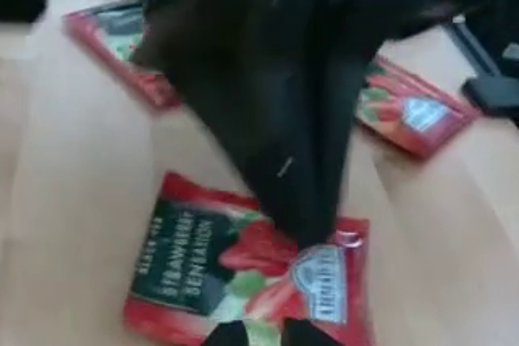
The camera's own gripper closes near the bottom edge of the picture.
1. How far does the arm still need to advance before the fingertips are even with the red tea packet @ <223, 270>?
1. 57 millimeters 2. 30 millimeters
1
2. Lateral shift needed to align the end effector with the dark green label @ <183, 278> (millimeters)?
19 millimeters left
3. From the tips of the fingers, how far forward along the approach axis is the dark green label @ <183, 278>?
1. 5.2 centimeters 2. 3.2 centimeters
1
